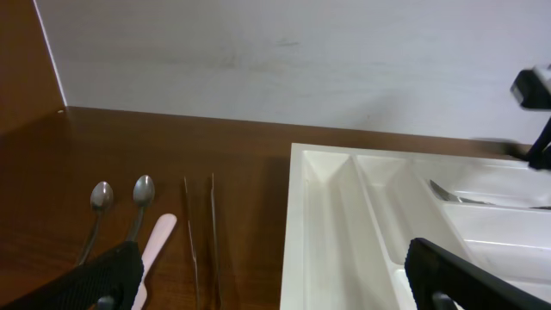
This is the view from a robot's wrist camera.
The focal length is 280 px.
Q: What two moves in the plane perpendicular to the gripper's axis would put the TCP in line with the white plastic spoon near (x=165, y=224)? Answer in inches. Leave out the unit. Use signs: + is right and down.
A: -5.2, 5.8
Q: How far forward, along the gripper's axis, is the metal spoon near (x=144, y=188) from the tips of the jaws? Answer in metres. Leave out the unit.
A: 0.244
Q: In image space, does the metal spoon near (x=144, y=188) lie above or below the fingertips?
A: above
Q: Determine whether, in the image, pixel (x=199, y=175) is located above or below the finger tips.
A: above
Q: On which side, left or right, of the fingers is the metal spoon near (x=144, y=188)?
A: left
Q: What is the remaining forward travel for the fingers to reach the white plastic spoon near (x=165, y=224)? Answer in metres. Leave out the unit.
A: 0.192
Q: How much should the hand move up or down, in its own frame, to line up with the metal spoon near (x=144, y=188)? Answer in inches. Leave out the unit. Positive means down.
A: 5.1
